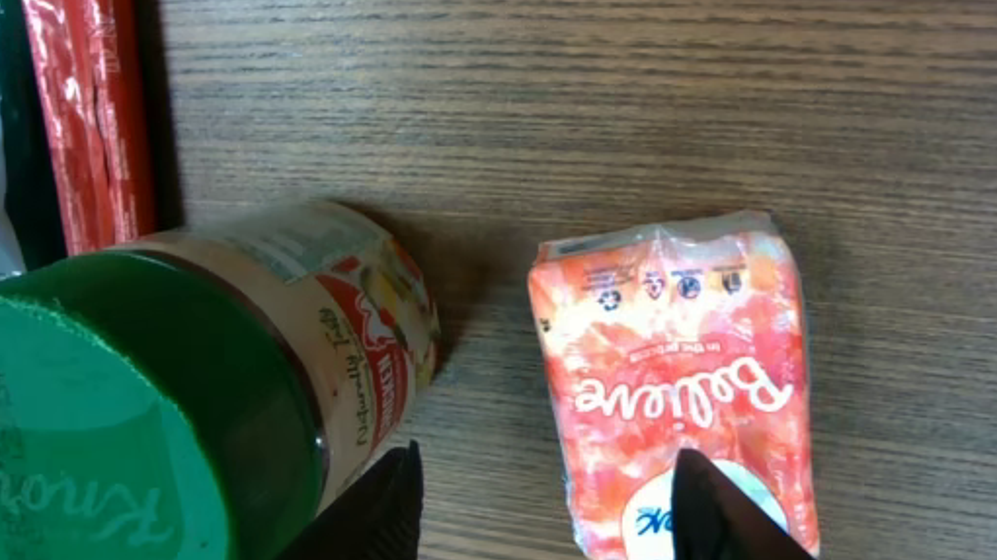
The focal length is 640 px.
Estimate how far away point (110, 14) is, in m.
0.156
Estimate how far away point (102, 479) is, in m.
0.091
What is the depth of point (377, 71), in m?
0.155
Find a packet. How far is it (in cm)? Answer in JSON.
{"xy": [666, 299], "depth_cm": 12.6}
